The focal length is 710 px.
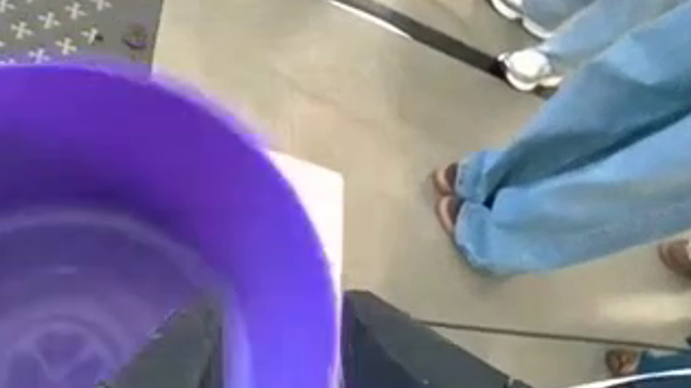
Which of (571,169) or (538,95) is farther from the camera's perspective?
(538,95)

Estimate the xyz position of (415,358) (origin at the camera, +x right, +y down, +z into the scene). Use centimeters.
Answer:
(0.8, 1.9, 8.3)

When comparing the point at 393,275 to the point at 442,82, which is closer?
the point at 393,275

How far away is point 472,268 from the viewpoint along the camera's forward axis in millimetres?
1785

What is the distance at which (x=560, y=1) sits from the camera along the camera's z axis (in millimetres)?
2223

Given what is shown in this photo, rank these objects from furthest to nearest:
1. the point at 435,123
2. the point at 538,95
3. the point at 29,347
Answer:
the point at 538,95
the point at 435,123
the point at 29,347

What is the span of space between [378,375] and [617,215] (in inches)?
58.01

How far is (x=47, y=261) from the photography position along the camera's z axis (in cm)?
18.6

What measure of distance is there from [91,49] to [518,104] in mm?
2019

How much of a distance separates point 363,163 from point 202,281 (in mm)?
1520

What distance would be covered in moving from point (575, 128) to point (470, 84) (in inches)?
21.85

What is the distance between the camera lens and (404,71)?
192.8cm

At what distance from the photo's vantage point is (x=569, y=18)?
224.0 centimetres

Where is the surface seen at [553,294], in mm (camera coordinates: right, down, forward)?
(520, 259, 1918)

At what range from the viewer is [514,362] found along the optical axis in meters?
1.74

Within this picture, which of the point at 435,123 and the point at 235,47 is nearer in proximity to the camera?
the point at 235,47

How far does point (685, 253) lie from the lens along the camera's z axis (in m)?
2.29

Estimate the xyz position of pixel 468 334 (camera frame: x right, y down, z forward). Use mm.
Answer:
(273, 322, 1691)

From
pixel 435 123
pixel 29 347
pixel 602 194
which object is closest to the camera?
pixel 29 347

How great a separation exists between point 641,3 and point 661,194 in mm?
731

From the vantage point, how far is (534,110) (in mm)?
2194

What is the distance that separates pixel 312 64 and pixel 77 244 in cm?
158.2

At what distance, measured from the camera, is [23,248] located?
18.4cm
